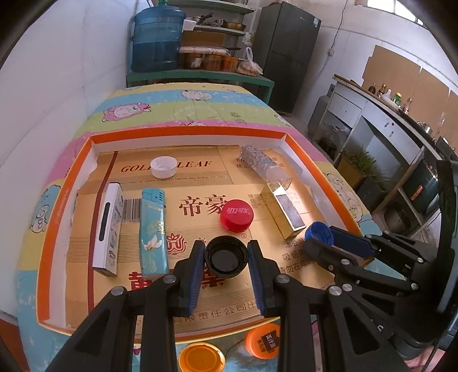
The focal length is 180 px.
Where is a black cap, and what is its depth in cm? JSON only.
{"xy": [226, 256], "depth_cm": 12.6}
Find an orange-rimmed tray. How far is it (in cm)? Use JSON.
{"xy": [183, 134], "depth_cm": 22.3}
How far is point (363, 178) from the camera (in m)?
0.953
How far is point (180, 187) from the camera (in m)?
0.181
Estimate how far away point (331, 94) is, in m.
1.236
